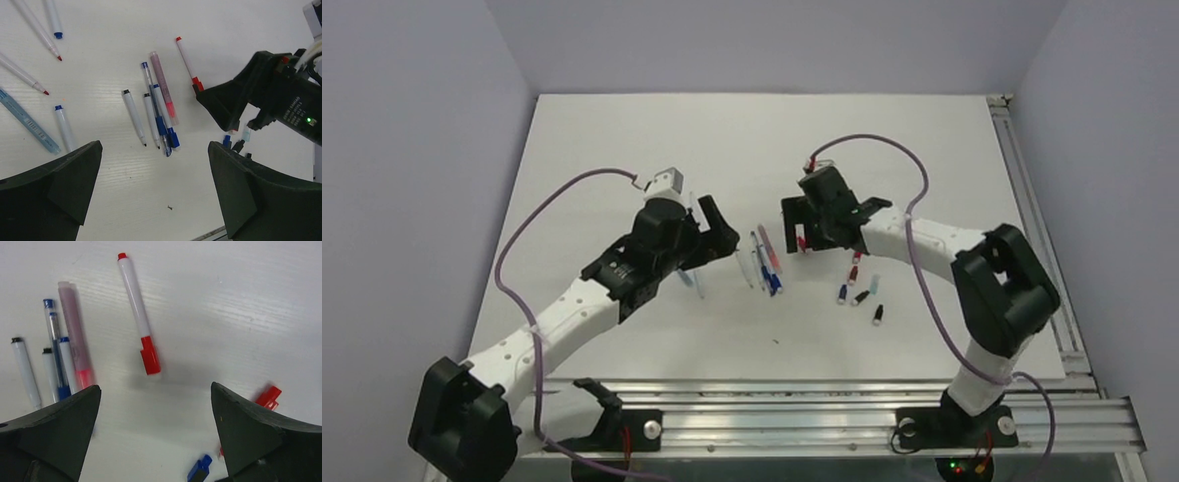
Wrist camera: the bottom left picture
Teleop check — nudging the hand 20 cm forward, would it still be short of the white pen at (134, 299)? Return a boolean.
false
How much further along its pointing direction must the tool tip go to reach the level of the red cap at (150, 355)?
0.037 m
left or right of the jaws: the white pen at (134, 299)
left
